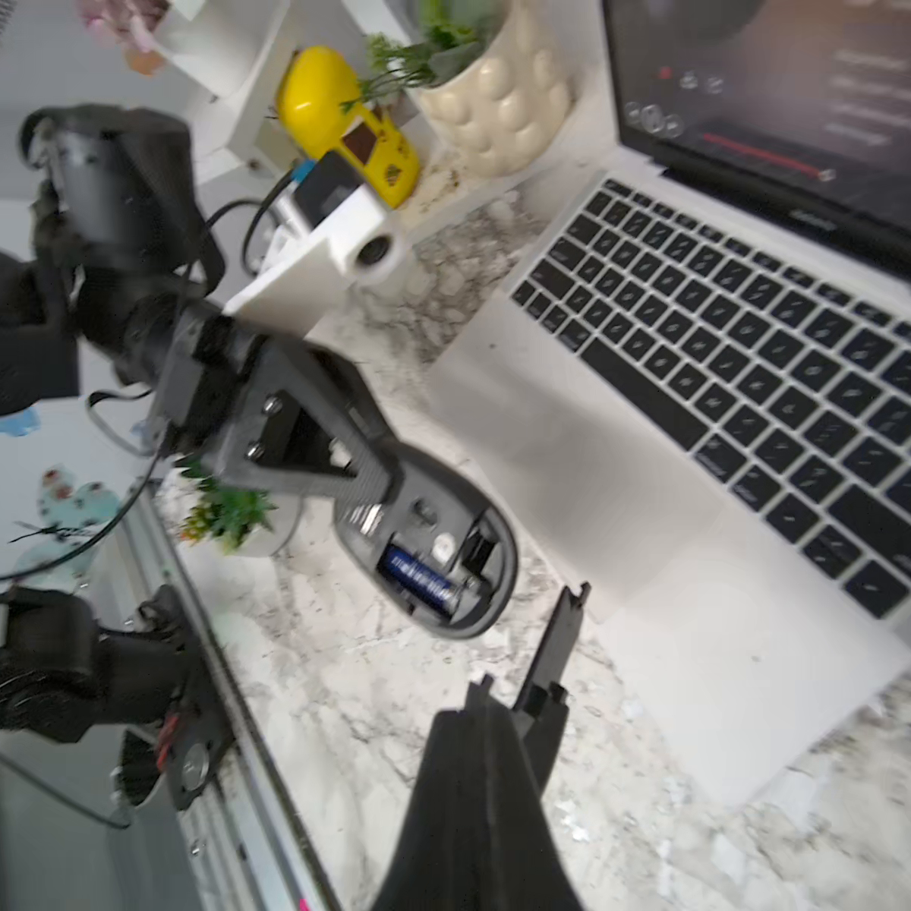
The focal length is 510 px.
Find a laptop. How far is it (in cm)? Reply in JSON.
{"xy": [811, 381], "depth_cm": 23.7}
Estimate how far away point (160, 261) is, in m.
0.234
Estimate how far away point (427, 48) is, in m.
0.336
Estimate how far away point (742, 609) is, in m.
0.225
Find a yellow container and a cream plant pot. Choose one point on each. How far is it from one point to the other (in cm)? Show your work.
Yellow container: pixel (320, 83), depth ≈ 39.7 cm
Cream plant pot: pixel (497, 111), depth ≈ 35.7 cm
Gap in the image plane ≈ 14.3 cm
Depth gap = 39.7 − 35.7 = 4.0 cm
Straight-line distance = √(gap in the image plane² + depth gap²) = √(14.3² + 4.0²) = 14.8 cm
